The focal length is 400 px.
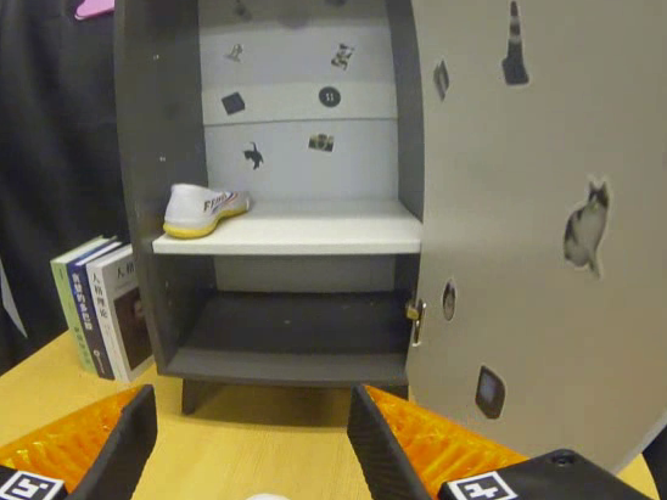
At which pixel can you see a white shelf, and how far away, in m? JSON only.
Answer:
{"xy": [314, 235], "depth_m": 0.468}

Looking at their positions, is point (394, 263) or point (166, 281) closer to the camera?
point (166, 281)

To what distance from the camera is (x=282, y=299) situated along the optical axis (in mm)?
687

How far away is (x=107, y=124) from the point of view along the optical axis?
70.4 cm

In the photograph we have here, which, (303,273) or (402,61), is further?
(303,273)

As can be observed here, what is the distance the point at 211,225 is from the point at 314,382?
0.261 metres

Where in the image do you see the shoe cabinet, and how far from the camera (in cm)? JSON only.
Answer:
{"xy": [156, 86], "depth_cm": 42.6}

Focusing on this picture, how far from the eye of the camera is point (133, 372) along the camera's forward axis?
59.9 cm

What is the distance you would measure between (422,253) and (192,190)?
0.932ft

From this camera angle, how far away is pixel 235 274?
73.0 centimetres

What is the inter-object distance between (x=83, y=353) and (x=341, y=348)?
453 mm

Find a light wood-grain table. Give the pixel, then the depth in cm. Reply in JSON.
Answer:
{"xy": [253, 450], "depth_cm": 47.4}

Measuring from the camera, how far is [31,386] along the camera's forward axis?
0.521 metres

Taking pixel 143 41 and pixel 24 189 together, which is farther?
pixel 24 189

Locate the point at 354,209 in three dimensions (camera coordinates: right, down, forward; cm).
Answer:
(3.2, -6.7, 58.4)

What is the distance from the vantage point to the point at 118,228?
779mm

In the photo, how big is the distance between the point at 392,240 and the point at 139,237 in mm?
290

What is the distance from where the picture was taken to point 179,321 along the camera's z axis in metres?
0.532

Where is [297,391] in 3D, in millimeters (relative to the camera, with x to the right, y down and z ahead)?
(-51, 262, 608)

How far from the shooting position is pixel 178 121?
504 millimetres
